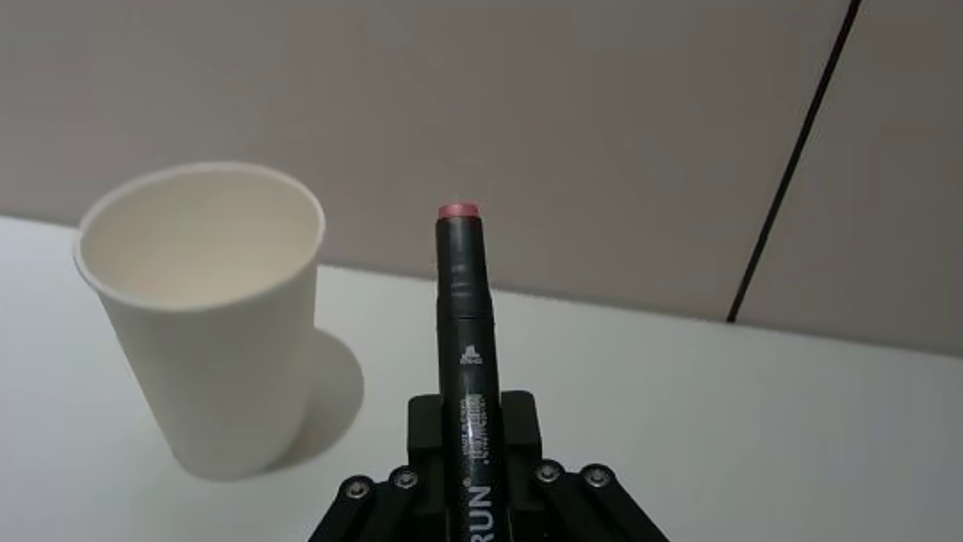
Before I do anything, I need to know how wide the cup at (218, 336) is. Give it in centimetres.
7.8 centimetres
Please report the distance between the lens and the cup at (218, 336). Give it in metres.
Close to 0.237 metres.
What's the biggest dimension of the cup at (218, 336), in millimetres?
Approximately 125 millimetres.
